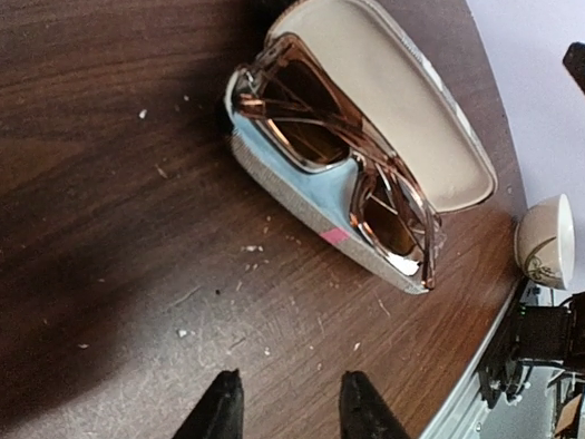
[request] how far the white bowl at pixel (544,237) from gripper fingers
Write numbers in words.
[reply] fifteen inches
